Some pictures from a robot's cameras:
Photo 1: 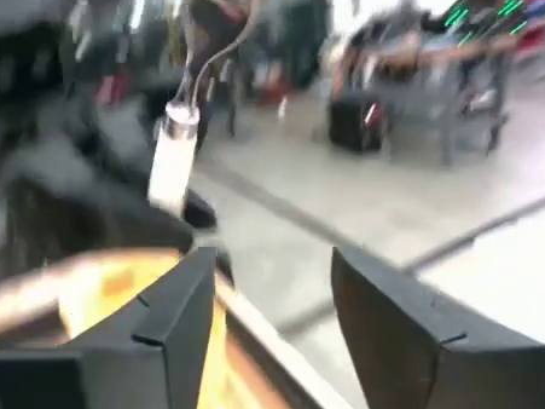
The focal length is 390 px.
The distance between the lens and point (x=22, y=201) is 0.16 m.
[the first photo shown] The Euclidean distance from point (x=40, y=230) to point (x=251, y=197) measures 2.89 m.
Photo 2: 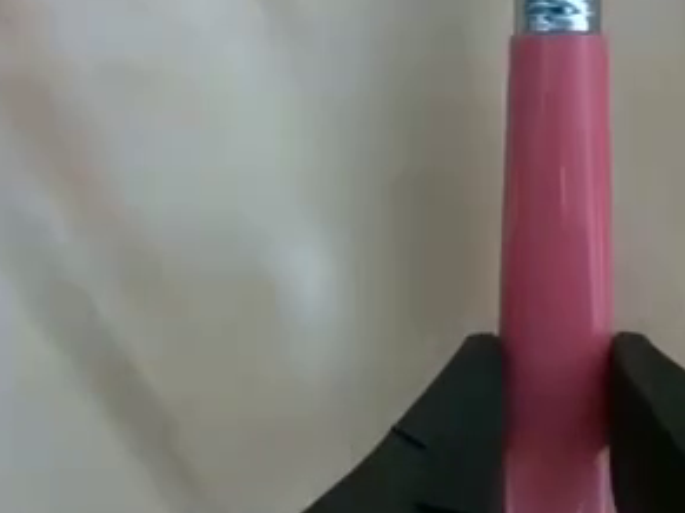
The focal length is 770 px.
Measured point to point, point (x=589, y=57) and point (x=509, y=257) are 0.03 m apart.
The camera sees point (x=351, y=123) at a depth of 0.13 m.
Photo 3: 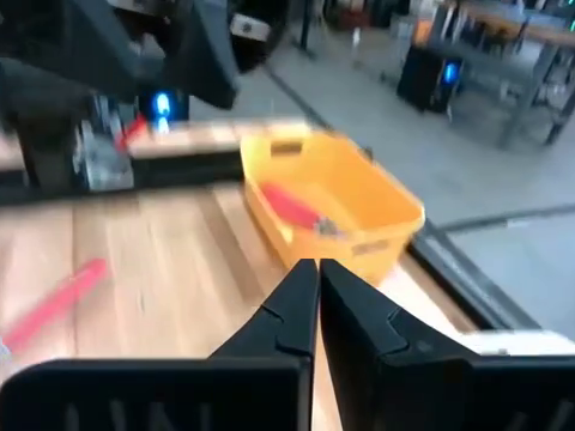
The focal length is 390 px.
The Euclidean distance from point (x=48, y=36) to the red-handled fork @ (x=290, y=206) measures 0.34 m.
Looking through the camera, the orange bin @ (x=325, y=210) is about 0.50 m away.
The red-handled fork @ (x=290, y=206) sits 0.47 m from the camera.
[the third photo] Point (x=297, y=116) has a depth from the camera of 2.86 m.
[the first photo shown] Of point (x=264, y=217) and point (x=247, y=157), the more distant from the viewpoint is point (x=247, y=157).
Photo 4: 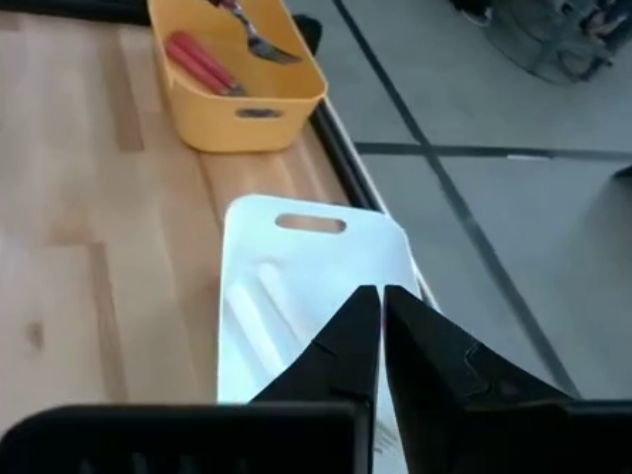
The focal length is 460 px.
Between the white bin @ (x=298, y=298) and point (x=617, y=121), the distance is 3.32 m.
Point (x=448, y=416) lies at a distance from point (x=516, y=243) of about 1.96 m.
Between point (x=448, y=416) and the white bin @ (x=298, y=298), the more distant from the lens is the white bin @ (x=298, y=298).
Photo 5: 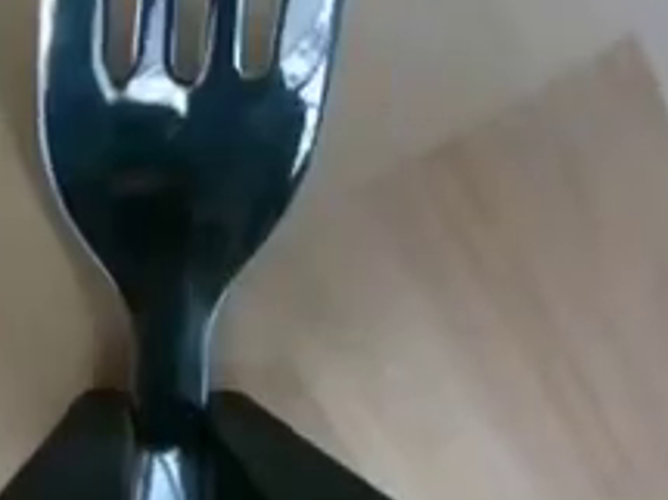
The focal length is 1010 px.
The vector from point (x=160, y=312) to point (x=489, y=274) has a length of 0.03 m.
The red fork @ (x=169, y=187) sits 0.09 m from the camera.
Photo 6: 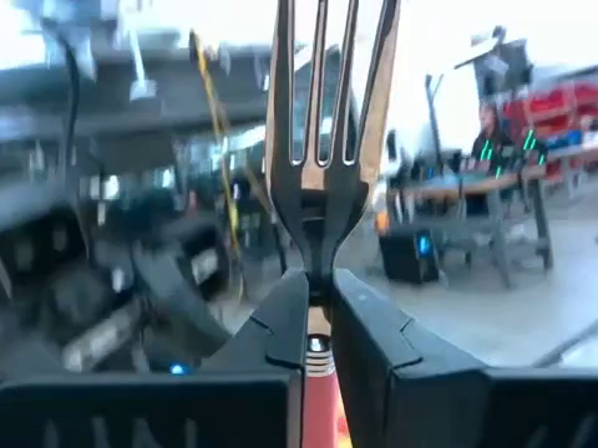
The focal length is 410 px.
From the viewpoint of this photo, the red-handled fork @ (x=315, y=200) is 0.10 m away.
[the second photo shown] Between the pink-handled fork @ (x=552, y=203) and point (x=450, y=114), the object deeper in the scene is point (x=450, y=114).
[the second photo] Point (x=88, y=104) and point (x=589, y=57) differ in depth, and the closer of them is point (x=589, y=57).
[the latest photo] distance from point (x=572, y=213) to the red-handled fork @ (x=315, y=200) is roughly 5.53 m
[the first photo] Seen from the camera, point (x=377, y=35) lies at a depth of 3.59 m.
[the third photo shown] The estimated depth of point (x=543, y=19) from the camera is 2.71 m.
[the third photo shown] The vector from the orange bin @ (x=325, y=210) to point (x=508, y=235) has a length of 1.89 m.
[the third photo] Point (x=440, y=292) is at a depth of 0.41 m.
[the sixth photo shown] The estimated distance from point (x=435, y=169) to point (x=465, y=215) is 0.63 m.
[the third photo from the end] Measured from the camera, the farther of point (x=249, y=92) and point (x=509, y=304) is point (x=509, y=304).
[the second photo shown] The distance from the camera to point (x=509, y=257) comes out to 0.10 m.
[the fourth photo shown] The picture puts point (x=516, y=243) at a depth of 1.85 m.
